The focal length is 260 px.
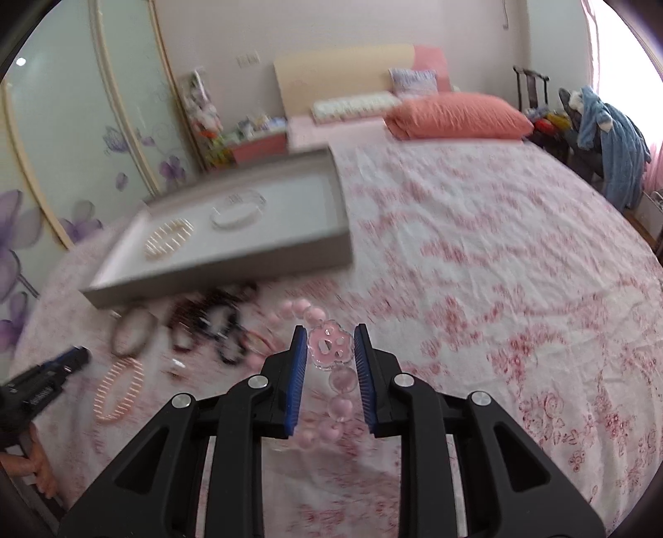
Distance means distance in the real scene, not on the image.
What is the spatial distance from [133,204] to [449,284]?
1.61 metres

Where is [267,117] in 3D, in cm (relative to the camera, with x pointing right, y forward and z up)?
(-53.4, 181.3, 126.1)

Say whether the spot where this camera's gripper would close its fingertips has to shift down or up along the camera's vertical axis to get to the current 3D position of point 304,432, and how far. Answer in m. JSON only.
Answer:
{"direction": "down", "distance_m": 0.052}

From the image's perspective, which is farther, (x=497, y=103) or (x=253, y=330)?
(x=497, y=103)

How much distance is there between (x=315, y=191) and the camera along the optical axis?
0.29 metres

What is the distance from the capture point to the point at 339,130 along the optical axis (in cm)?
141.7

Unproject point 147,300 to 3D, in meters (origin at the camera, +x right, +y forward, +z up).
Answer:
(-0.186, 0.209, -0.032)

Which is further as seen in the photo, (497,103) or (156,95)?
(156,95)

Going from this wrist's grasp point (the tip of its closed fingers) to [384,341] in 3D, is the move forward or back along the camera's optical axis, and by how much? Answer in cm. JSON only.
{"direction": "forward", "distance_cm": 2.1}

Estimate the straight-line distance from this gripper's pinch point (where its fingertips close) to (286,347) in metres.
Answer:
0.04

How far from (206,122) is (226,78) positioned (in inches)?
17.27

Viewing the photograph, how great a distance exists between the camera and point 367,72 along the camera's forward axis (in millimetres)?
1624

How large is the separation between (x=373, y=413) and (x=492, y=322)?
0.391ft

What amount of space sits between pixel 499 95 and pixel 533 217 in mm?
2826

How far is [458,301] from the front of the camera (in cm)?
15.9

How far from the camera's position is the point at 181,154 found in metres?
1.68

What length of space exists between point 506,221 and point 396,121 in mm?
1226

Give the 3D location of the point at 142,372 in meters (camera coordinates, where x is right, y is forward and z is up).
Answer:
(-0.154, 0.153, -0.085)

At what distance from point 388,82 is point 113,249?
2235 mm

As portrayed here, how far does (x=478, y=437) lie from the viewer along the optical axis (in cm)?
4.9

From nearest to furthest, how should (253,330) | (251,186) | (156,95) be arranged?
(253,330), (251,186), (156,95)

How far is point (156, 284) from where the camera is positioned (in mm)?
192

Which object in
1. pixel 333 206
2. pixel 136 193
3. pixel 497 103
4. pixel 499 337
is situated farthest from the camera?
pixel 136 193

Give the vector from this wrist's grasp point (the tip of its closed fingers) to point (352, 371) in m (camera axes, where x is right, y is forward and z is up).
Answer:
(0.009, -0.017, -0.011)

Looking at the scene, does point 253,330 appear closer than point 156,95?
Yes

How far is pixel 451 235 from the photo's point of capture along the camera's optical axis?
0.20 m

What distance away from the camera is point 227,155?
1.83 metres
